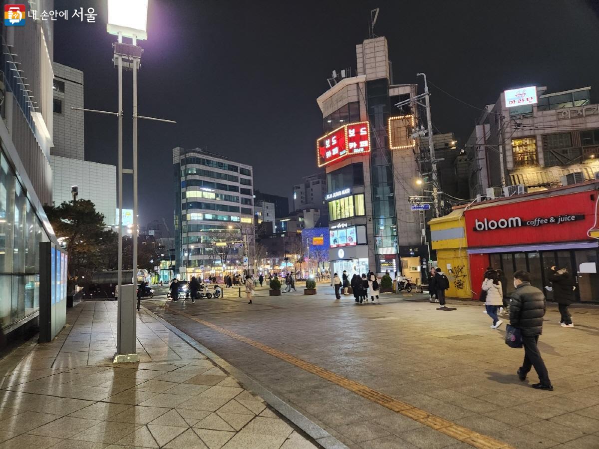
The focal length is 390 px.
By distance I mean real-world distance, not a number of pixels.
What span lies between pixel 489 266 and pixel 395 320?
8211mm

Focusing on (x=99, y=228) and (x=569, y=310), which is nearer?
(x=569, y=310)

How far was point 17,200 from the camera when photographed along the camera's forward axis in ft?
31.4

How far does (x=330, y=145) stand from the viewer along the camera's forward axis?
144ft

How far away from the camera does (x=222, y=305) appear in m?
22.9

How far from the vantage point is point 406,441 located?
4.14 metres

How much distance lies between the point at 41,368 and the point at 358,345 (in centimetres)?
657

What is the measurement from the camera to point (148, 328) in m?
13.2

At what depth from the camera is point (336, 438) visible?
4215mm

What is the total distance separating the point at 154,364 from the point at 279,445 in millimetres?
4429

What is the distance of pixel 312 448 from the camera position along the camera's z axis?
395cm

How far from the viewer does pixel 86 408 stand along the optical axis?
5062mm

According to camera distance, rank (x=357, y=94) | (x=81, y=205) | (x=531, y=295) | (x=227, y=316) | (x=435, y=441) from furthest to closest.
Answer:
1. (x=357, y=94)
2. (x=81, y=205)
3. (x=227, y=316)
4. (x=531, y=295)
5. (x=435, y=441)

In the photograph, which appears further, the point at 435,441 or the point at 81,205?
the point at 81,205

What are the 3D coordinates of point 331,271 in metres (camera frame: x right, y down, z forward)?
(3.49, 5.20, 42.81)

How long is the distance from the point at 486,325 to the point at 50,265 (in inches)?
481

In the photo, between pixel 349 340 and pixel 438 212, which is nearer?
pixel 349 340

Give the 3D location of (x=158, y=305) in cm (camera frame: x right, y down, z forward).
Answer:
(-902, 519, 2486)

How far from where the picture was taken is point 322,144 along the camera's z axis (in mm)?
45625

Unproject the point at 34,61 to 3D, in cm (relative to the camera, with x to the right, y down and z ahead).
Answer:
(-1811, -1118, 2656)

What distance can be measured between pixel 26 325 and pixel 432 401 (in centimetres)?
1029

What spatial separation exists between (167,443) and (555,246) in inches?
678

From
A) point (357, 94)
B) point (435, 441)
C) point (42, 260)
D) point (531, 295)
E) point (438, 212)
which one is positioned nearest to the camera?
point (435, 441)
